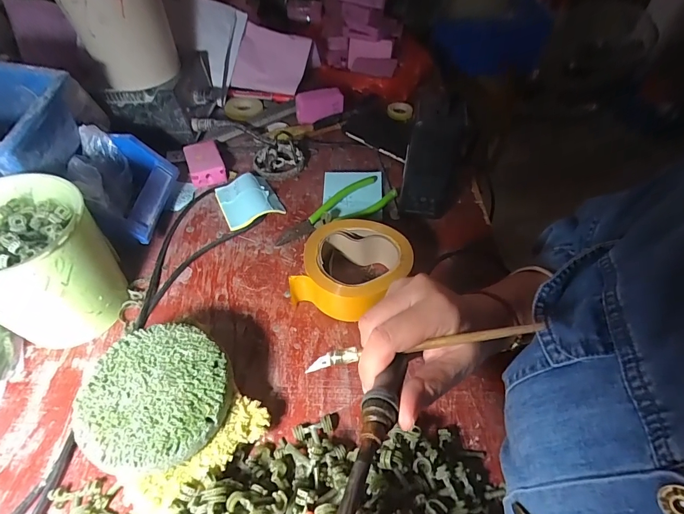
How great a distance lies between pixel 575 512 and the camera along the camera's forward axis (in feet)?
0.629

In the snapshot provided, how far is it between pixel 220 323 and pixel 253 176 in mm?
210

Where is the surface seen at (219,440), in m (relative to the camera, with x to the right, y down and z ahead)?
(-0.090, 0.134, 0.272)

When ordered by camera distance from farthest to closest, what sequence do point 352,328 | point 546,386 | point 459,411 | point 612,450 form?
point 352,328 → point 459,411 → point 546,386 → point 612,450

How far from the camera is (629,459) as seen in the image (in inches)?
7.27

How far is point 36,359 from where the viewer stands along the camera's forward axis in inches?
13.57

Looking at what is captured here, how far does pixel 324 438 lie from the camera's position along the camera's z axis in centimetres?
30.1

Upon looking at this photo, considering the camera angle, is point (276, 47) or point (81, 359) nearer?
point (81, 359)

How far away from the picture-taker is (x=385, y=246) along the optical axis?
39.4 cm

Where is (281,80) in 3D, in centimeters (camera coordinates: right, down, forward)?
(-10.1, -29.6, 62.5)

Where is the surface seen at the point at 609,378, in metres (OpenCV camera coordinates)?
(0.149, 0.068, 0.207)

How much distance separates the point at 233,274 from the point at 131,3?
31.9 centimetres

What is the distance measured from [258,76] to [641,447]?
656 mm

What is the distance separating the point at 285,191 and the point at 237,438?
0.315 m

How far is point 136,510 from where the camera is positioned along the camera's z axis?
248 millimetres

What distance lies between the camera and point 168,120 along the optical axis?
1.674 ft

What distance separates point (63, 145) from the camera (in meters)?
0.397

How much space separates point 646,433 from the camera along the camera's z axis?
7.27 inches

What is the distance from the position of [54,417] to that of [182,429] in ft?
0.486

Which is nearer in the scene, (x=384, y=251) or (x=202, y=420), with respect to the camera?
(x=202, y=420)

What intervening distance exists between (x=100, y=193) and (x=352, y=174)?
29.2 centimetres

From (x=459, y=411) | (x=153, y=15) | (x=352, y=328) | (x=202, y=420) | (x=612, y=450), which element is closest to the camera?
(x=612, y=450)

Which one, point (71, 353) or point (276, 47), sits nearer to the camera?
point (71, 353)
